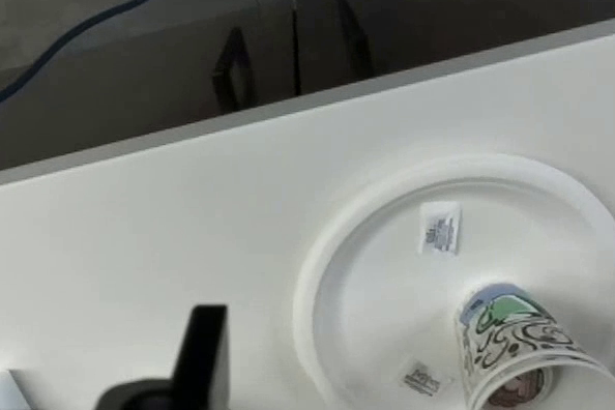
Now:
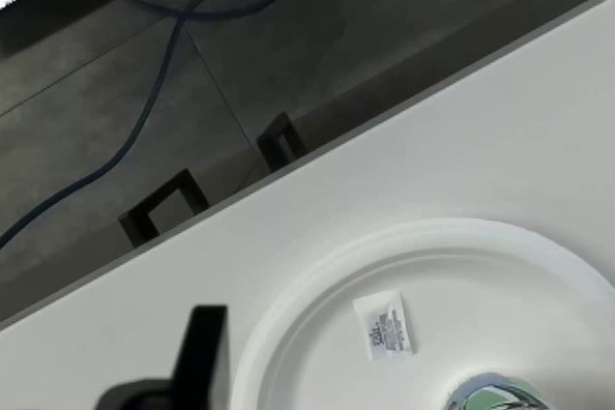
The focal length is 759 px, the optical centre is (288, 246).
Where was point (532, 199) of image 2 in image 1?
[587, 156]
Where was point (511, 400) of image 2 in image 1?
[532, 310]
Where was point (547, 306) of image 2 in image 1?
[569, 243]
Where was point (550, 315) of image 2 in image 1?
[569, 250]
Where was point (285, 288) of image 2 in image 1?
[370, 179]
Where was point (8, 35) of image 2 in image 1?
out of view
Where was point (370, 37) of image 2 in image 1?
out of view
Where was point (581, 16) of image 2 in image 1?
out of view
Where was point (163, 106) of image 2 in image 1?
out of view
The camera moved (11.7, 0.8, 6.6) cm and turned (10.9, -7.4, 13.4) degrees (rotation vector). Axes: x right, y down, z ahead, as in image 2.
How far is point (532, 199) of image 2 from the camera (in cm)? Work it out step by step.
Match in image 1: (587, 156)
Lens distortion: small
Without the rotation = (587, 156) rotated by (-10.9, 7.4, -13.4) degrees = (687, 217)
Disparity in x = 687 - 532 = 155 px
Pixels from centre = 687 - 288 = 399 px
Depth = (focal length * move right - pixels from centre * move ahead) / disparity = (759 * 11.7 - 399 * 6.6) / 155 = (8880.3 - 2633.4) / 155 = 6246.9 / 155 = 40.3 cm
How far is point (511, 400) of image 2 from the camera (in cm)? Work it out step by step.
Match in image 1: (532, 310)
Lens distortion: small
Without the rotation = (532, 310) rotated by (-10.9, 7.4, -13.4) degrees = (680, 390)
Disparity in x = 680 - 511 = 169 px
Pixels from centre = 680 - 288 = 392 px
Depth = (focal length * move right - pixels from centre * move ahead) / disparity = (759 * 11.7 - 392 * 6.6) / 169 = (8880.3 - 2587.2) / 169 = 6293.1 / 169 = 37.2 cm
